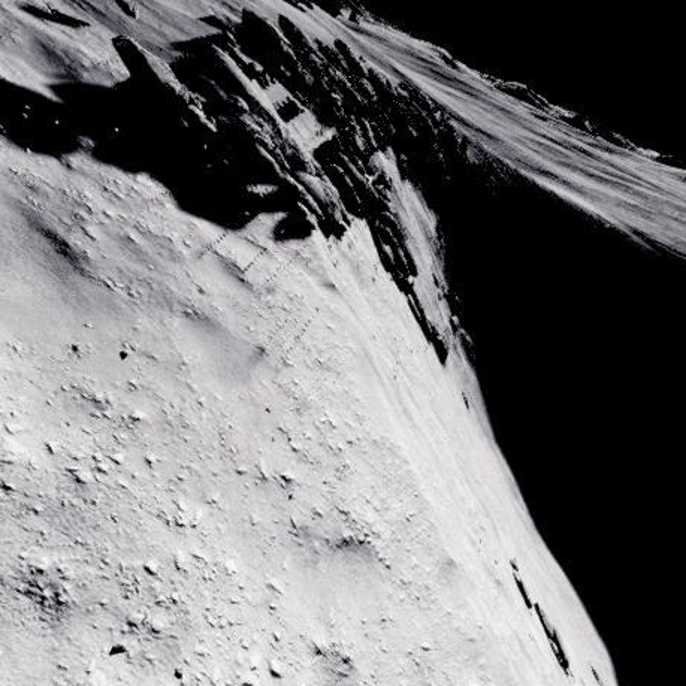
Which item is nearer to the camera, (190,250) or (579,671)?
(190,250)

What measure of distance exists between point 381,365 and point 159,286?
163 inches

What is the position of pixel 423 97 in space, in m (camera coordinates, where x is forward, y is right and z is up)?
(33.36, 5.92, 17.98)

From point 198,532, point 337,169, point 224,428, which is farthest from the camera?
point 337,169

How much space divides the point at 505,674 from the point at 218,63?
9684 millimetres

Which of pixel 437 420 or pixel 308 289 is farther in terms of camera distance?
pixel 437 420

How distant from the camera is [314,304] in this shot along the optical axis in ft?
22.2

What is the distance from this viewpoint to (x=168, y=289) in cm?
481

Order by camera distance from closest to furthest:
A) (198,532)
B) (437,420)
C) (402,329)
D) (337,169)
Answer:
(198,532), (437,420), (402,329), (337,169)

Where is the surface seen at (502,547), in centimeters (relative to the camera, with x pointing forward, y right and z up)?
(1157, 382, -481)

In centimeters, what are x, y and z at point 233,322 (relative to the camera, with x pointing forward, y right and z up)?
(522, -116, 25)

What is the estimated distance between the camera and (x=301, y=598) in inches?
148

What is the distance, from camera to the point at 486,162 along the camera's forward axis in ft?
135

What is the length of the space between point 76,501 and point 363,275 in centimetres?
870

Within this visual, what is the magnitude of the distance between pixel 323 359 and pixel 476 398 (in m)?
18.1

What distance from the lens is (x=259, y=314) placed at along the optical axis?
564 cm

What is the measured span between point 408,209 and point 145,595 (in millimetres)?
21150

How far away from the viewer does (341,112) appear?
57.1 feet

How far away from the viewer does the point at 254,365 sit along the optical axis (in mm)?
5025

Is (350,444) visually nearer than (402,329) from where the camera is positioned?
Yes

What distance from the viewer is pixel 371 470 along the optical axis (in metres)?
5.31

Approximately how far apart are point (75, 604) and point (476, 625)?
387 centimetres

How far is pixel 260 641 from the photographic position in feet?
10.6
